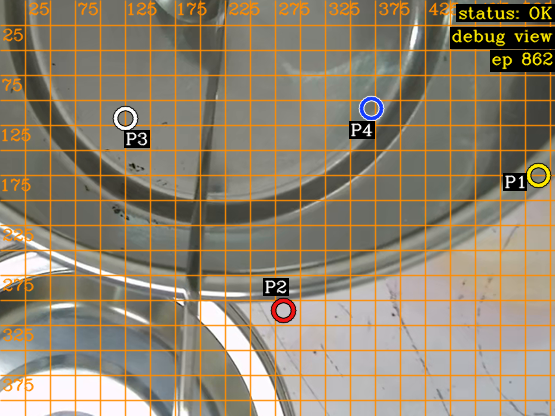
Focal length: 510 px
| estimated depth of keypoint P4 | 31 cm. |
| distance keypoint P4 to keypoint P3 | 15 cm. |
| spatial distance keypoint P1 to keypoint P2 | 19 cm. |
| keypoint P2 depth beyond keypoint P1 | 17 cm. |
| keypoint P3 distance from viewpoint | 30 cm. |
